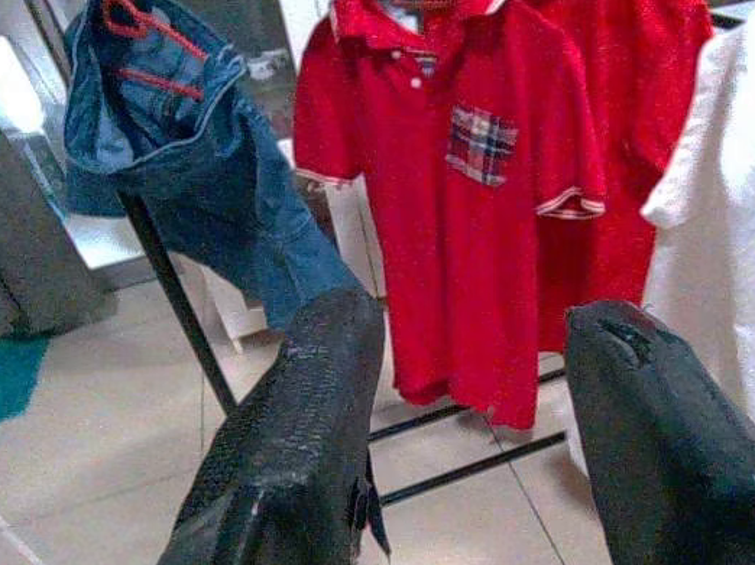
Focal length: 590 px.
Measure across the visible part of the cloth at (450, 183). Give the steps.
Physical span ≈ 55.4 cm
Edge pixels: (438, 13), (466, 404)
Span in pixels = sqrt((466 - 438)^2 + (404 - 13)^2) = 392 px
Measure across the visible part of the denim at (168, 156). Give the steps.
Physical span ≈ 35.4 cm
Edge pixels: (88, 0), (233, 283)
Span in pixels = sqrt((233 - 88)^2 + (283 - 0)^2) = 318 px
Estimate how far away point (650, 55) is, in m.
0.667
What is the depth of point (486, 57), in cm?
65.5
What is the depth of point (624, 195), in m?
0.765
